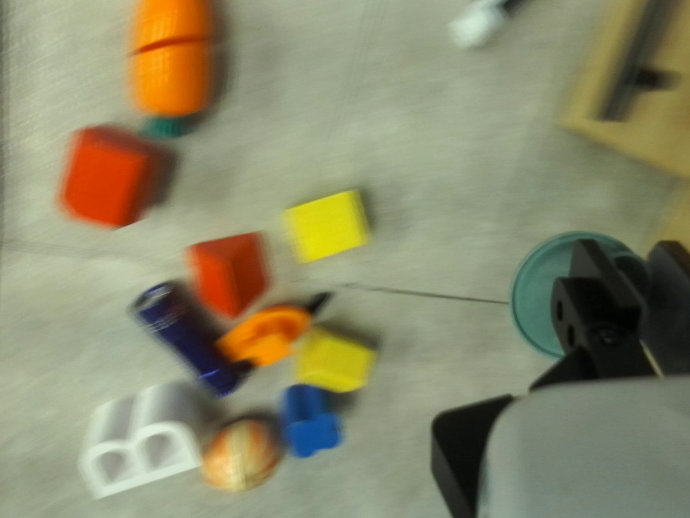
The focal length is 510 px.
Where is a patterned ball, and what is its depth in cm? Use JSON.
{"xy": [242, 454], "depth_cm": 36.1}
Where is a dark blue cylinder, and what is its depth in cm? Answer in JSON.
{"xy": [185, 336], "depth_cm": 32.1}
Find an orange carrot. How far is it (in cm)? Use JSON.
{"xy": [173, 57], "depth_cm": 24.0}
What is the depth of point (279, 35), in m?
0.279
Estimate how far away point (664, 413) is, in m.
0.075
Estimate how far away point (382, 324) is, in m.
0.394
